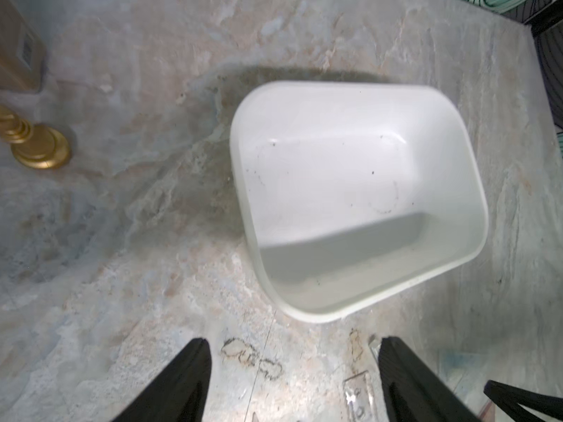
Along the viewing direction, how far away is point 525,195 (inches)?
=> From where the picture was taken, point 525,195 is about 14.4 inches away.
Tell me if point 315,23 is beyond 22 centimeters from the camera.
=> Yes
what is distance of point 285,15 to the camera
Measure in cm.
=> From where the picture was taken, point 285,15 is about 26.8 centimeters away.
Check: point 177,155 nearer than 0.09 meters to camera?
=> No
